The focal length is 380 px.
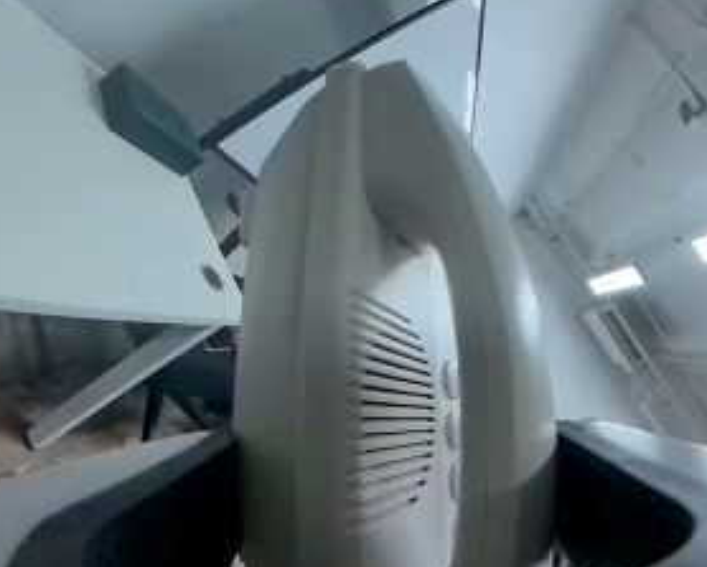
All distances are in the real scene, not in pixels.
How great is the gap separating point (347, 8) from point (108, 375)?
1.193 metres

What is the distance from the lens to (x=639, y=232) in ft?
9.494

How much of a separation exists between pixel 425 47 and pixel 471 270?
1.128m

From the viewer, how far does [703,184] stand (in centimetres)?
194.1

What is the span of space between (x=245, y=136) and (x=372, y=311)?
98.3 centimetres

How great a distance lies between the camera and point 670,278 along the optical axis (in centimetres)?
286.0

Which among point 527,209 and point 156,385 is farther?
point 527,209

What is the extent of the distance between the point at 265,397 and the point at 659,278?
413.8 centimetres

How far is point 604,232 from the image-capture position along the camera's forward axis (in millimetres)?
3384

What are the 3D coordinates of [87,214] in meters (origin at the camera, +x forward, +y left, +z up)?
(0.491, 0.374, 0.089)

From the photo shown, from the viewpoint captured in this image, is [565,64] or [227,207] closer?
[227,207]

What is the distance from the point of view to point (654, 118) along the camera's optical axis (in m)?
1.963

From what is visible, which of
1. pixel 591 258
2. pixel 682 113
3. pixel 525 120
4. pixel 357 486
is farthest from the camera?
pixel 591 258

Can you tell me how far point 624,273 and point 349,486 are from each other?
3638 mm

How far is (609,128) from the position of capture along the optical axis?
2314mm

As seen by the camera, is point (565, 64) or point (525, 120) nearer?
point (565, 64)

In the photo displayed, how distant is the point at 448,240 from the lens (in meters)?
0.088

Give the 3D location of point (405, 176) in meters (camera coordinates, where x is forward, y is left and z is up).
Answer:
(0.094, -0.013, 0.027)

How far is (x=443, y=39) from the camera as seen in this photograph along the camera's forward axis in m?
0.969

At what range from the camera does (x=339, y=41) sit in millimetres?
1139

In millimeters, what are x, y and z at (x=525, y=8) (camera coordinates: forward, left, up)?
(1194, -654, 1084)

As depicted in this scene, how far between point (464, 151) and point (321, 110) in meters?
0.042

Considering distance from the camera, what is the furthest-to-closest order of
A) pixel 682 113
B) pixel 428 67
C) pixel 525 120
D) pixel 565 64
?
pixel 525 120
pixel 565 64
pixel 682 113
pixel 428 67
